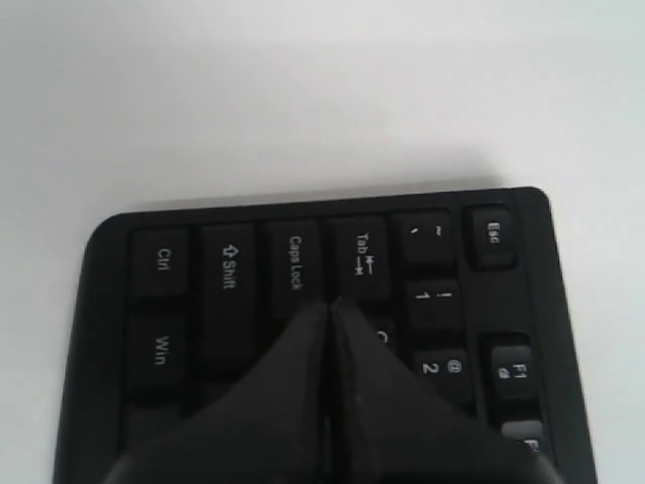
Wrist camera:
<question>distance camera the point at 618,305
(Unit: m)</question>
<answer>about 0.161 metres</answer>
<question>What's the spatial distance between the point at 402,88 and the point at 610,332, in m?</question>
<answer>about 0.105 metres</answer>
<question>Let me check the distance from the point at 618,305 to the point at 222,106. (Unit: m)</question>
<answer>about 0.147 metres</answer>
